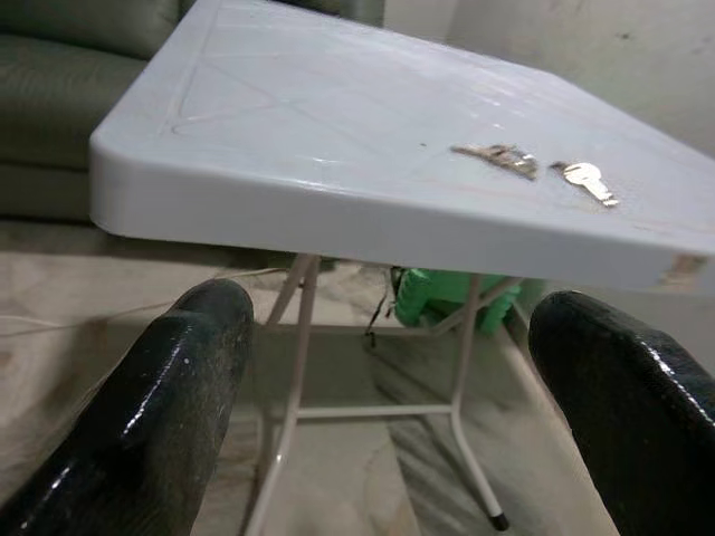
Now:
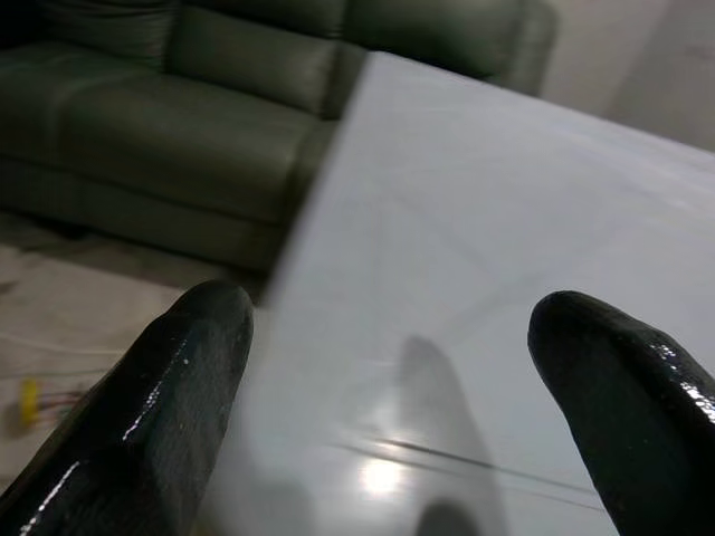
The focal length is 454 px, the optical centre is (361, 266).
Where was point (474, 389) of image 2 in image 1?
[239, 129]
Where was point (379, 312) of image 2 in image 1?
[185, 105]
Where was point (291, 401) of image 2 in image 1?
[125, 122]
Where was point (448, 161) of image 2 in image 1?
[258, 54]
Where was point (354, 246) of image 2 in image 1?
[172, 83]
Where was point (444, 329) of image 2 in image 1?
[227, 113]
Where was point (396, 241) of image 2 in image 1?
[203, 83]
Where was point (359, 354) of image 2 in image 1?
[169, 115]
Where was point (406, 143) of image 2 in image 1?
[224, 43]
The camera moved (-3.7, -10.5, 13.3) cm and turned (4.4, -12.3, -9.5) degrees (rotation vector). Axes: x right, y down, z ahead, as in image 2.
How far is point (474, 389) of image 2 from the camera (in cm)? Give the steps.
Same point in image 1: (239, 129)
Lens distortion: small
With the camera's turn undone = (239, 129) rotated by (-4.4, 12.3, 9.5) degrees = (360, 160)
Parallax in y = 160 - 389 = -229 px
Pixels from centre = 160 - 266 = -106 px
Depth = (focal length * move down - pixels from centre * move ahead) / parallax = (454 * (-10.5) - (-106) * 13.3) / (-229) = (-4767 - (-1409.8)) / (-229) = -3357.2 / (-229) = 14.7 cm
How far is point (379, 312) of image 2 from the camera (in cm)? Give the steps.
Same point in image 1: (185, 105)
Lens distortion: small
With the camera's turn undone = (185, 105) rotated by (-4.4, 12.3, 9.5) degrees = (316, 133)
Parallax in y = 133 - 312 = -179 px
Pixels from centre = 133 - 266 = -133 px
Depth = (focal length * move down - pixels from centre * move ahead) / parallax = (454 * (-10.5) - (-133) * 13.3) / (-179) = (-4767 - (-1768.9)) / (-179) = -2998.1 / (-179) = 16.7 cm
